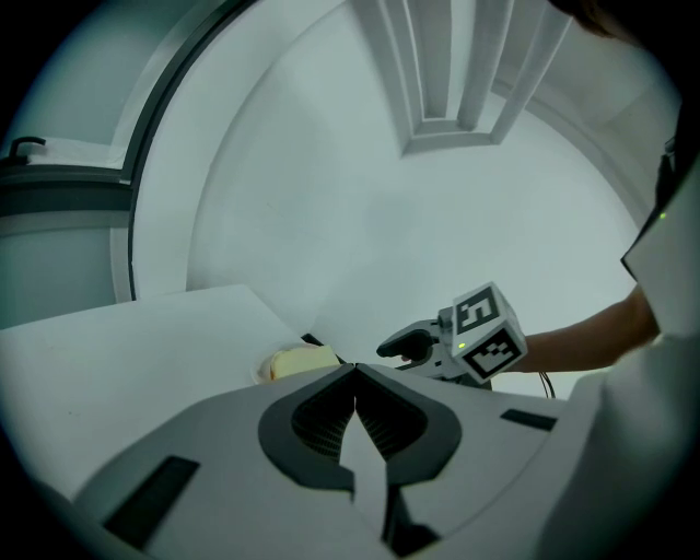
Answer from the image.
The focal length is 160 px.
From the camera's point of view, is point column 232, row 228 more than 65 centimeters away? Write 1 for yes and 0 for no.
0
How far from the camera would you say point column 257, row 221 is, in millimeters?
Around 407 millimeters.
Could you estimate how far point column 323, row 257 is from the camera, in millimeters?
Estimated at 832 millimeters.
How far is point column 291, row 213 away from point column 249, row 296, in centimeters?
roughly 28.9 centimeters
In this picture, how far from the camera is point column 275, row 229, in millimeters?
475 millimeters.
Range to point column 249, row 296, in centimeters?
It's roughly 40.2 centimeters from the lens.
